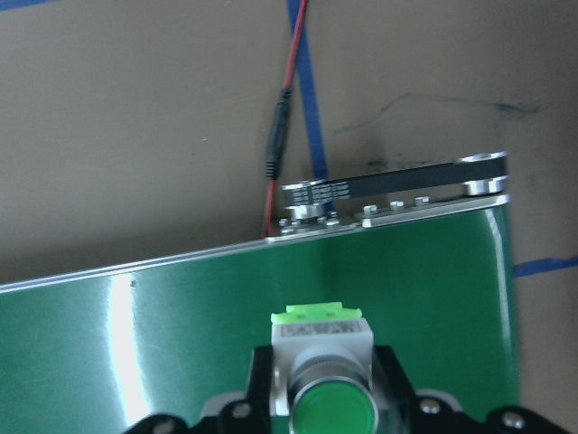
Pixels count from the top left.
**What's the as-the-crow-flies distance from the surface at (327, 209) to the button @ (327, 371) (inches)?**
about 5.3 inches

**Of the surface at (105, 155) and the button @ (327, 371), which one is farther from the camera?**
the surface at (105, 155)

**Please report the distance between the lens and the surface at (130, 196). Use inches.**
about 11.1 inches

**How far into the scene is the surface at (552, 419), counting from the camera (inches)?**
about 12.4 inches

